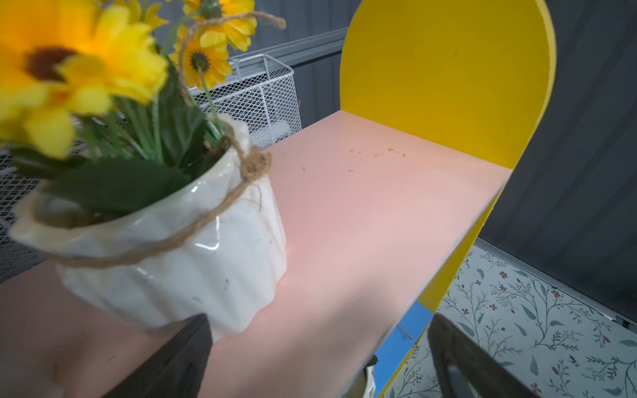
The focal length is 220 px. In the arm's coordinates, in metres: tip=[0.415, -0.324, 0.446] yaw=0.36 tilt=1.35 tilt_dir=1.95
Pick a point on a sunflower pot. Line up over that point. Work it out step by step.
Sunflower pot: pixel (217, 277)
Going straight down, the gripper lands at: (323, 348)
Error right in the picture ≈ -0.042 m
Error up in the picture ≈ 0.013 m
Picture right, in the arm's axes = (cos(yaw), sin(yaw)) = (cos(0.36), sin(0.36)) = (0.936, 0.352)
Picture up, in the arm's axes = (-sin(yaw), cos(yaw)) = (-0.352, 0.936)
Move = error right · picture right + error up · picture up = -0.042 · (0.936, 0.352) + 0.013 · (-0.352, 0.936) = (-0.044, -0.003) m
New position = tip + move = (0.415, -0.324) + (-0.044, -0.003) = (0.371, -0.327) m
Distance to move = √((-0.044)² + (-0.003)²) = 0.044 m
Lined up to begin with (within 0.02 m)? 0.044 ≥ 0.02, so no
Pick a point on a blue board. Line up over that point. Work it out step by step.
Blue board: pixel (396, 346)
Going straight down, the gripper lands at: (323, 348)
Error right in the picture ≈ 0.092 m
Error up in the picture ≈ 0.084 m
Picture right, in the arm's axes = (cos(yaw), sin(yaw)) = (cos(0.36), sin(0.36)) = (0.936, 0.352)
Picture up, in the arm's axes = (-sin(yaw), cos(yaw)) = (-0.352, 0.936)
Move = error right · picture right + error up · picture up = 0.092 · (0.936, 0.352) + 0.084 · (-0.352, 0.936) = (0.057, 0.111) m
New position = tip + move = (0.415, -0.324) + (0.057, 0.111) = (0.472, -0.213) m
Distance to move = √(0.057² + 0.111²) = 0.125 m
Lined up to begin with (within 0.02 m)? 0.125 ≥ 0.02, so no
